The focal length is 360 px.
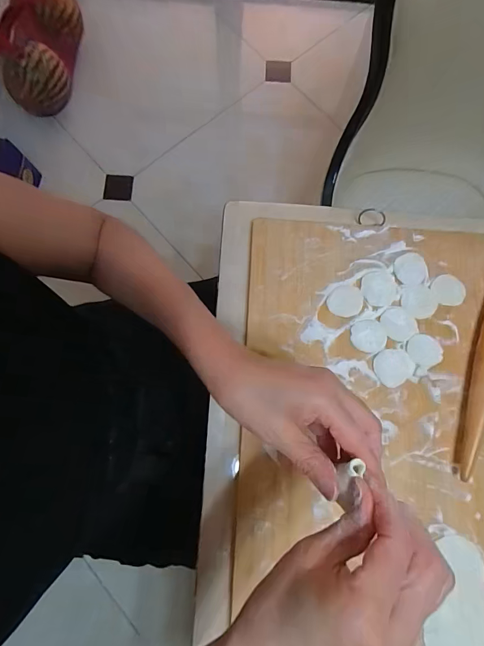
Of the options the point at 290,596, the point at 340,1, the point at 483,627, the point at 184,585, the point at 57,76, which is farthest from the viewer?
the point at 340,1

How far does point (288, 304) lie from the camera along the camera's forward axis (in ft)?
1.43

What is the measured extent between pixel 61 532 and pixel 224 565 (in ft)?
0.75

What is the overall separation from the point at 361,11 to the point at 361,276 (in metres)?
1.42

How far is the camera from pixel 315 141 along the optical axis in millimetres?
1984

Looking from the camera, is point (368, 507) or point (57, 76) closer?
point (368, 507)

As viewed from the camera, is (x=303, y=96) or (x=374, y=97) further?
(x=303, y=96)

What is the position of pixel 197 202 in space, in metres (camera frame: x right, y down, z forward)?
(-0.164, -0.454, 1.342)

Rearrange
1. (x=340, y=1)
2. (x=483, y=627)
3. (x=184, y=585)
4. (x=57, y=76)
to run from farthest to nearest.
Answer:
1. (x=340, y=1)
2. (x=57, y=76)
3. (x=184, y=585)
4. (x=483, y=627)

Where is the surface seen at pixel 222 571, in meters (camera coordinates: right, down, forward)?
(-0.020, 0.258, 0.391)

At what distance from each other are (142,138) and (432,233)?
1185 mm

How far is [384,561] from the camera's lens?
18.7 cm

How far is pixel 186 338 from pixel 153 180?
1183 millimetres

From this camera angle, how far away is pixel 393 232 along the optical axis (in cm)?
45.6

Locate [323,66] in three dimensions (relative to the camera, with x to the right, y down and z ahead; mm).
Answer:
(274, -859, 1180)

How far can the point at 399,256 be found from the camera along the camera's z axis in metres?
0.45

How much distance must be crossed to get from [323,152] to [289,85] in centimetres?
81.8

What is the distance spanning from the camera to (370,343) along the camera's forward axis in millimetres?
427

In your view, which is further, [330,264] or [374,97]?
[374,97]

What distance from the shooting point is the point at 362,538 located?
211 mm

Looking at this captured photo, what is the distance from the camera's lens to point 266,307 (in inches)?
17.11

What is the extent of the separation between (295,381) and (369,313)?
0.741 ft

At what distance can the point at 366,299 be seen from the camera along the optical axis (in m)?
0.44
